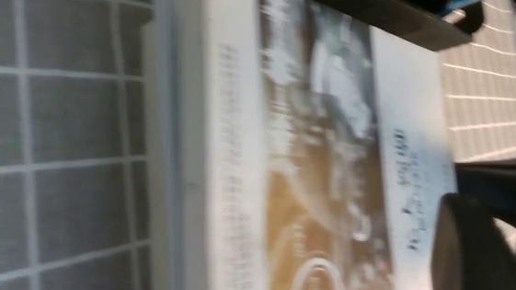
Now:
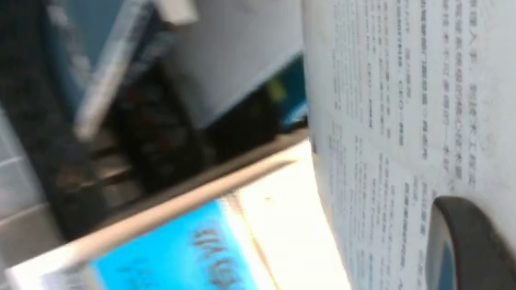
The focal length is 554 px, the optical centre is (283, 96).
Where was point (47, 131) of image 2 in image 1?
out of view
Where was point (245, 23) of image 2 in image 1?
out of view
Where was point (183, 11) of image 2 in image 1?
out of view
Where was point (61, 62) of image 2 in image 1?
out of view
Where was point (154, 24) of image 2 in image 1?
out of view
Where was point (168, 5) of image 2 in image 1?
out of view
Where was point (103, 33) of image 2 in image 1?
out of view
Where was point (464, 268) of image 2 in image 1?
on the gripper
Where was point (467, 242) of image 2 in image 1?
on the gripper
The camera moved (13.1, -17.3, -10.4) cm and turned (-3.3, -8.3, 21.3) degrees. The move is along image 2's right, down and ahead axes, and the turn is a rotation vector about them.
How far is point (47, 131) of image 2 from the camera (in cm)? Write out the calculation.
In image 1: out of view, so can't triangulate
Depth by eye: about 39.3 cm
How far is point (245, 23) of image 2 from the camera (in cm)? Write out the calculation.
In image 1: out of view, so can't triangulate
Depth by eye: about 42.2 cm
